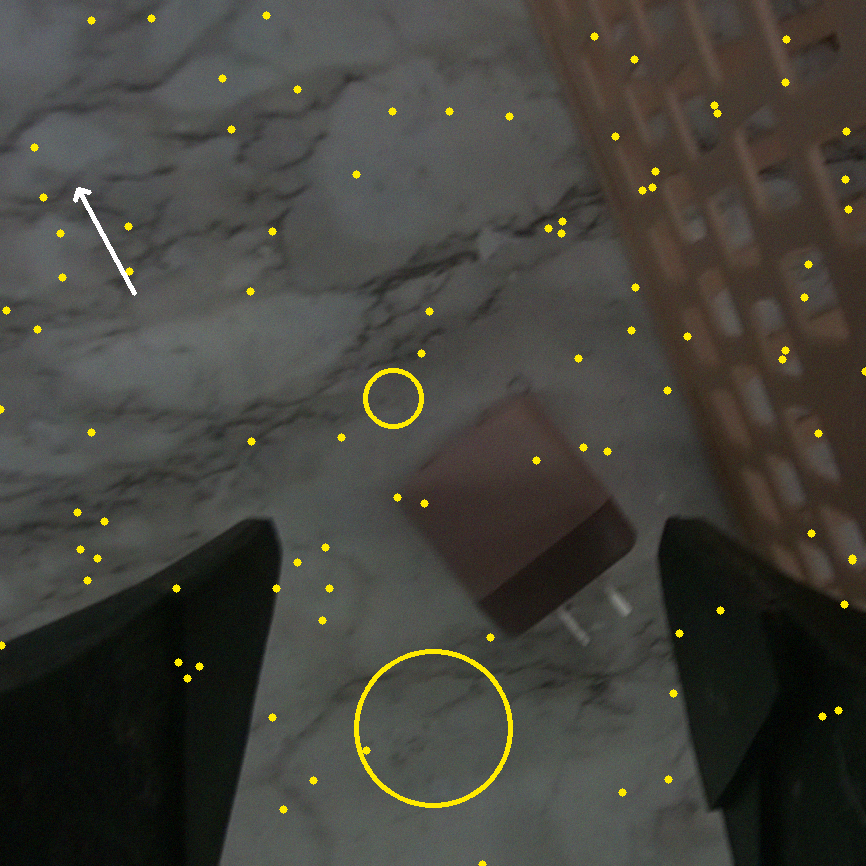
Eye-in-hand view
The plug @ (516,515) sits 182 millimetres from the camera.
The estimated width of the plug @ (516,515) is 40 millimetres.
